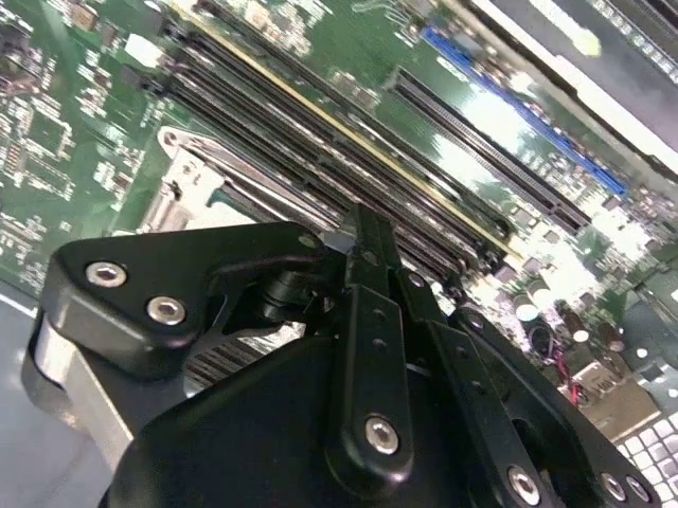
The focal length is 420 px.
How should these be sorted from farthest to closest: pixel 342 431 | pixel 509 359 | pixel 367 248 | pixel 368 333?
1. pixel 367 248
2. pixel 509 359
3. pixel 368 333
4. pixel 342 431

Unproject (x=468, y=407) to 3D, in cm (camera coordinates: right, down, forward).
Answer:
(2.5, 3.0, 7.9)

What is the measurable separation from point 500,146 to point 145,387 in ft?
0.448

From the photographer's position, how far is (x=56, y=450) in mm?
178

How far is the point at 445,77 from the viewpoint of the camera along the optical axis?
14.6 centimetres

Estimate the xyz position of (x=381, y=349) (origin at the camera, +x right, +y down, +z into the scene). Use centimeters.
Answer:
(0.9, 2.0, 8.5)

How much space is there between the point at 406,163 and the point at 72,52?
0.133 meters

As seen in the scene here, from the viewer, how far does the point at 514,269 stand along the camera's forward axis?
0.157m

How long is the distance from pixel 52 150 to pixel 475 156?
0.567 feet

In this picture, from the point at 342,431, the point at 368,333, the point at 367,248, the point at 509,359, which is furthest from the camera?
the point at 367,248

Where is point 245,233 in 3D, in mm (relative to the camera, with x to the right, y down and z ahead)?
(-23, -4, 105)

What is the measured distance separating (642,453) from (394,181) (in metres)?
0.139

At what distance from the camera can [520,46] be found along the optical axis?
0.080 metres

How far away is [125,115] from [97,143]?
19 millimetres

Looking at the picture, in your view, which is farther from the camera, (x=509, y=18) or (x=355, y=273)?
(x=355, y=273)

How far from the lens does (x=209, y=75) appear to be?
15.2 centimetres

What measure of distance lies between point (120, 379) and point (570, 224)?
153 millimetres

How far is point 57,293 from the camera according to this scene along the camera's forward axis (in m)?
0.068

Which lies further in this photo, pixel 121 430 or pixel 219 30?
pixel 219 30

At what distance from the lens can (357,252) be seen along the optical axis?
0.411 ft

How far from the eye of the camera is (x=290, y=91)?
0.501 ft

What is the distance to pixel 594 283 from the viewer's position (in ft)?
0.577

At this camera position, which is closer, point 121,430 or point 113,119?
point 121,430
